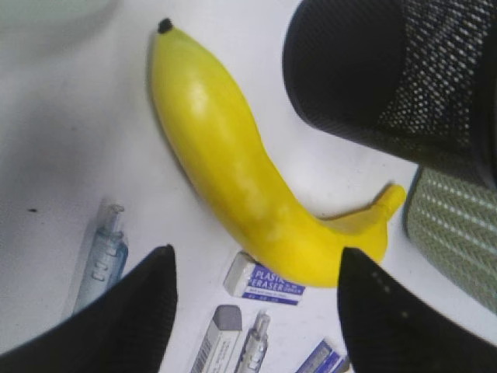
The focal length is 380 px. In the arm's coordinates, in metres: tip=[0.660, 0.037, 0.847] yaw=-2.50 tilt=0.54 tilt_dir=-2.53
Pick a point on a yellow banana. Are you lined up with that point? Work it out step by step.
Yellow banana: pixel (234, 179)
Going straight down, the gripper lands at: (176, 192)
Gap right in the image ≈ 0.014 m
Gap up in the image ≈ 0.015 m
Image right, in the arm's axes = (cos(yaw), sin(yaw)) = (cos(-2.50), sin(-2.50)) = (-0.801, -0.598)
Image up, in the arm's axes = (-sin(yaw), cos(yaw)) = (0.598, -0.801)
Move = gap right · image right + gap up · image up = 0.014 · (-0.801, -0.598) + 0.015 · (0.598, -0.801) = (-0.002, -0.020) m
Target = tip + move = (0.660, 0.037) + (-0.002, -0.020) = (0.658, 0.017) m
Length of the move = √((-0.002)² + (-0.020)²) = 0.02010 m
Lined up (within 0.02 m)? 0.02010 ≥ 0.02, so no
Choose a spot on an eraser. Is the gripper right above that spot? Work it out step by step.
Eraser: pixel (264, 282)
Going straight down, the gripper lands at: (176, 192)
Gap right in the image ≈ 0.043 m
Gap up in the image ≈ -0.060 m
Image right, in the arm's axes = (cos(yaw), sin(yaw)) = (cos(-2.50), sin(-2.50)) = (-0.801, -0.598)
Image up, in the arm's axes = (-sin(yaw), cos(yaw)) = (0.598, -0.801)
Move = gap right · image right + gap up · image up = 0.043 · (-0.801, -0.598) + (-0.060) · (0.598, -0.801) = (-0.070, 0.022) m
Target = tip + move = (0.660, 0.037) + (-0.070, 0.022) = (0.590, 0.059) m
Length of the move = √((-0.070)² + 0.022²) = 0.073 m
Lined up (within 0.02 m)? 0.073 ≥ 0.02, so no
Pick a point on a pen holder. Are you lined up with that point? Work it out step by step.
Pen holder: pixel (388, 70)
Going straight down, the gripper lands at: (176, 192)
Gap right in the image ≈ 0.052 m
Gap up in the image ≈ 0.058 m
Image right, in the arm's axes = (cos(yaw), sin(yaw)) = (cos(-2.50), sin(-2.50)) = (-0.801, -0.598)
Image up, in the arm's axes = (-sin(yaw), cos(yaw)) = (0.598, -0.801)
Move = gap right · image right + gap up · image up = 0.052 · (-0.801, -0.598) + 0.058 · (0.598, -0.801) = (-0.007, -0.078) m
Target = tip + move = (0.660, 0.037) + (-0.007, -0.078) = (0.653, -0.041) m
Length of the move = √((-0.007)² + (-0.078)²) = 0.078 m
Lined up (within 0.02 m)? 0.078 ≥ 0.02, so no
